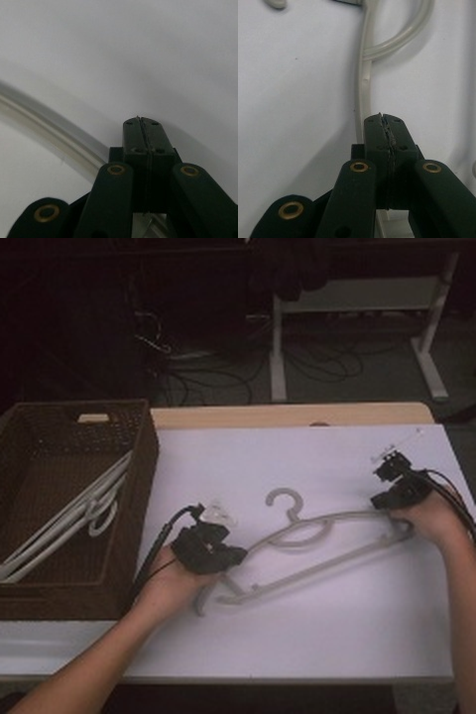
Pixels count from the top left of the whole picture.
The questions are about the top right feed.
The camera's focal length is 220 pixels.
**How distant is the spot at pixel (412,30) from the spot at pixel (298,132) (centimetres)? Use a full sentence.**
Taking depth into account, the spot at pixel (298,132) and the spot at pixel (412,30) are 11.9 centimetres apart.

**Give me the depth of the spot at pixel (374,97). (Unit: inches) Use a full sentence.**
The distance between the lens and the spot at pixel (374,97) is 5.7 inches.

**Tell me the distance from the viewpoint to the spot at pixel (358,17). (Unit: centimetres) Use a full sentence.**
The spot at pixel (358,17) lies at roughly 17.2 centimetres from the camera.

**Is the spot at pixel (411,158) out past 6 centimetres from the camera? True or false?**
true

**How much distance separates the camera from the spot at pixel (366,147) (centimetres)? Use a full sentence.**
Along the camera's viewing axis, the spot at pixel (366,147) is 8.0 centimetres out.

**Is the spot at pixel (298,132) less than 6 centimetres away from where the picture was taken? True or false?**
false

